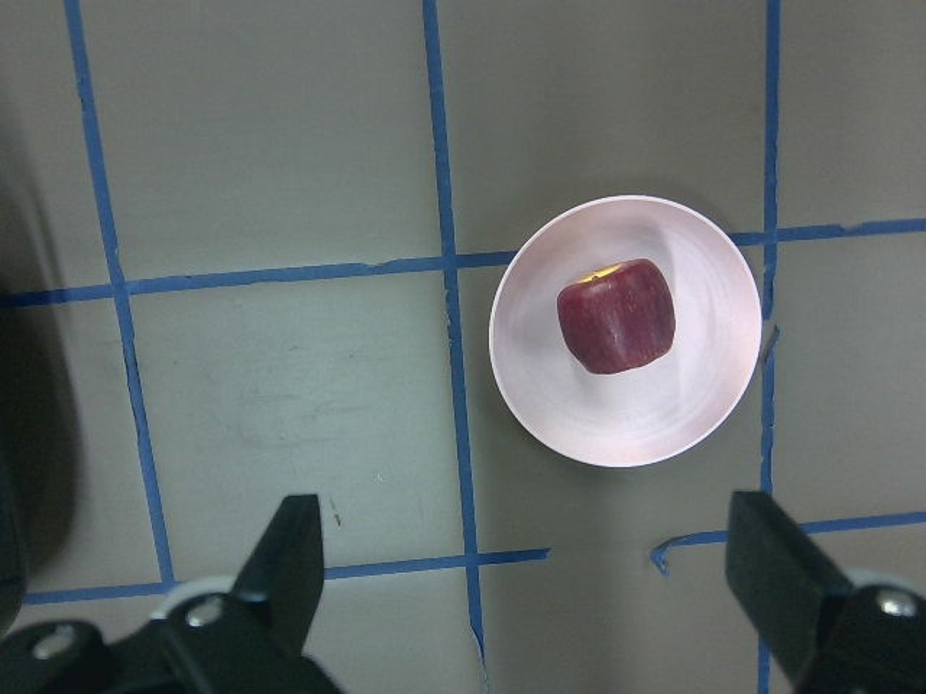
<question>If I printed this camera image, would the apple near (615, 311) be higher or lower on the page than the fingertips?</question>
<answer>The apple near (615, 311) is higher in the camera image.</answer>
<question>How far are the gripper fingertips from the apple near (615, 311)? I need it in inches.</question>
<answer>It's 11.1 inches.</answer>
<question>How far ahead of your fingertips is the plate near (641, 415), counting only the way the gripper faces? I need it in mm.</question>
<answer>Around 351 millimeters to go.</answer>
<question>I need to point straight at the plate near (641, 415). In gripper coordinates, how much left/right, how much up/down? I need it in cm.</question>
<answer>You'd move 10.8 centimeters to the right and 8.9 centimeters down.</answer>
